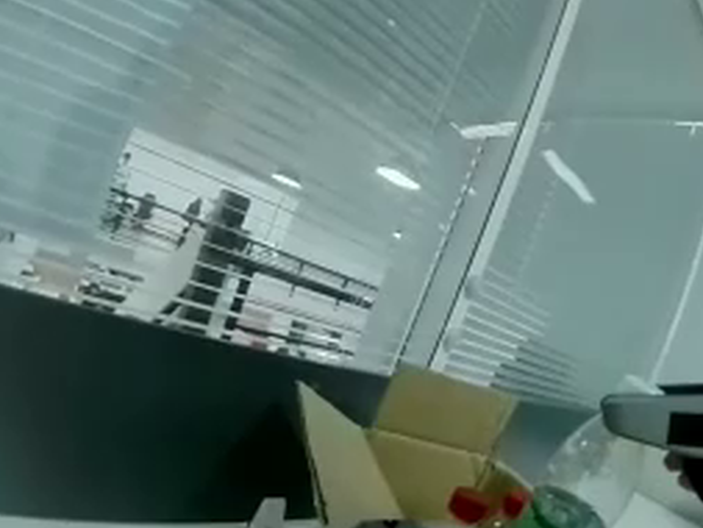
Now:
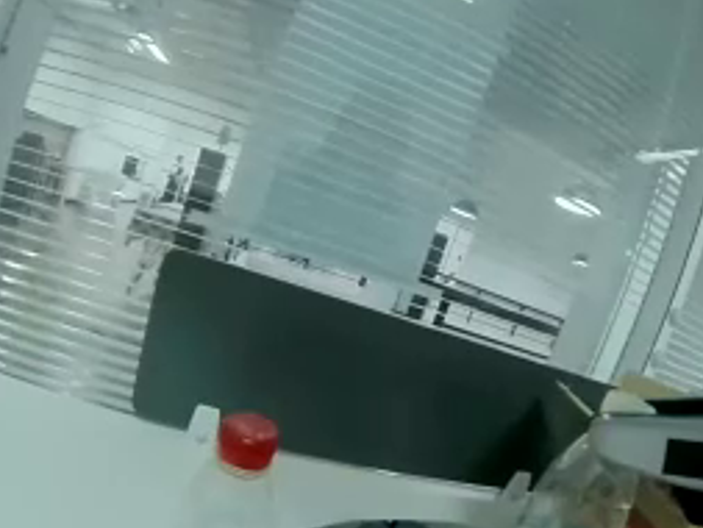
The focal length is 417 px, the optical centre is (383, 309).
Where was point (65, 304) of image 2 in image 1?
out of view
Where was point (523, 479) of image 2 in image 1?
[276, 507]
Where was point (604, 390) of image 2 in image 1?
[383, 385]
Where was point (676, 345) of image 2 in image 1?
[475, 324]
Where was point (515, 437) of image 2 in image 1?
[246, 455]
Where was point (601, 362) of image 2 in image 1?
[379, 346]
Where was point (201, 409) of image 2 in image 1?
out of view
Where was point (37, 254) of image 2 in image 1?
out of view
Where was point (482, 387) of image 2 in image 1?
[186, 393]
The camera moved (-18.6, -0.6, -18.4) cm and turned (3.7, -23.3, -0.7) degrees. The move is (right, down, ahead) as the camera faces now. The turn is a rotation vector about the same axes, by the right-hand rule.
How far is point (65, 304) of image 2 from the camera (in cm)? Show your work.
Match in image 1: out of view, so can't triangulate
Estimated depth ≈ 50.7 cm
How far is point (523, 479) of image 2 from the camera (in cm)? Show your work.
Match in image 1: (276, 507)
Lens distortion: too large to triangulate
Estimated depth ≈ 70.1 cm
